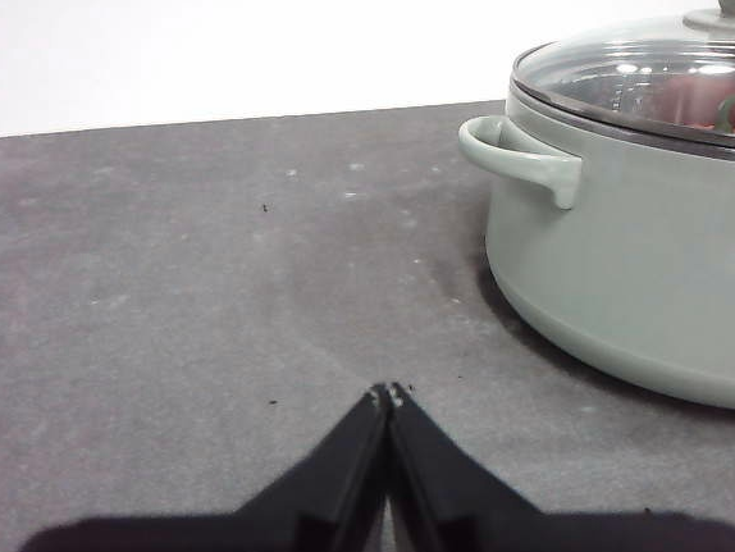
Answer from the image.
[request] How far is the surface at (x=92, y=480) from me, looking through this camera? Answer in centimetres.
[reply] Close to 26.5 cm.
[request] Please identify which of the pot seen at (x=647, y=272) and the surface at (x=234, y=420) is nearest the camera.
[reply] The pot seen at (x=647, y=272) is the nearer one.
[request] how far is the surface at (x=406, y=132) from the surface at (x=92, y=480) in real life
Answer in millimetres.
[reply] They're about 513 mm apart.
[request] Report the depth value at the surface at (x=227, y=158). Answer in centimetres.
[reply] 61.6 cm or so.
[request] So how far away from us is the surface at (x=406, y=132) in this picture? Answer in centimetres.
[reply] About 67.5 cm.
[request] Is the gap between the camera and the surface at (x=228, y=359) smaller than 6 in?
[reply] nope
